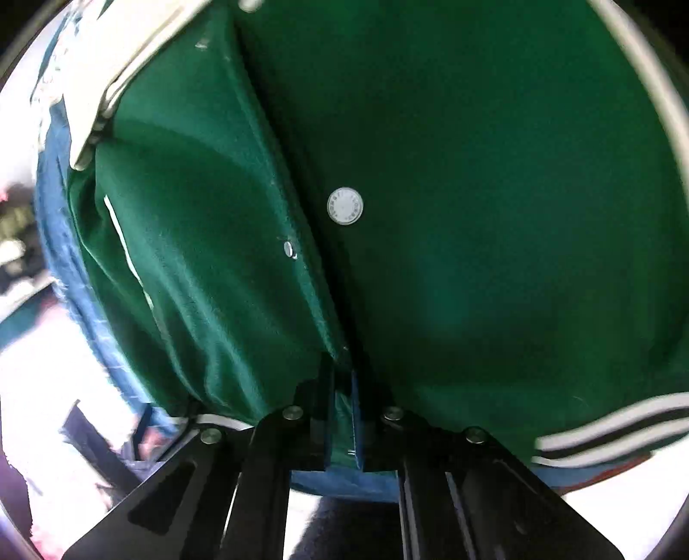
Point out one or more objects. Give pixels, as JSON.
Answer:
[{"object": "jacket", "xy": [495, 194]}]

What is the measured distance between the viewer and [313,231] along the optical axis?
4.03 inches

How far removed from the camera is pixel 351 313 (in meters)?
0.111
